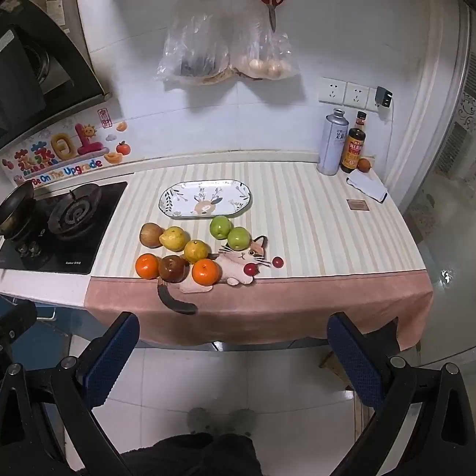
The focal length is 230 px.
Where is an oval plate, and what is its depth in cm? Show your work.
Position in the image: (198, 199)
Edges: (159, 201), (250, 196)
Span in the image = sqrt((250 - 159)**2 + (201 - 196)**2) = 91 px
Actual span ~ 28.4 cm
Depth = focal length * actual span / span in the image = 230 * 28.4 / 91 = 71.8 cm
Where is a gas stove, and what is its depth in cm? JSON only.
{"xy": [60, 235], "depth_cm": 65.6}
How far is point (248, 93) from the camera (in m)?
0.59
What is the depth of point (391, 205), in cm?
65.4
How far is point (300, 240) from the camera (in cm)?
59.0
